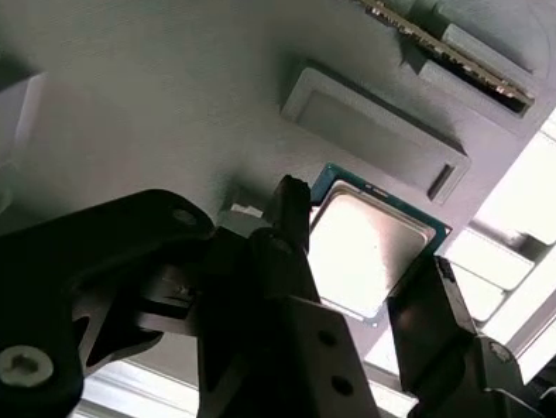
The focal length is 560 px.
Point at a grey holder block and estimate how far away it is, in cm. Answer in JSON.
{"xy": [328, 108], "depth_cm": 16.3}
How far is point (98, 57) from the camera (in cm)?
16.4
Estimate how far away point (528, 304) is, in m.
0.221
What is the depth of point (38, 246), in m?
0.088
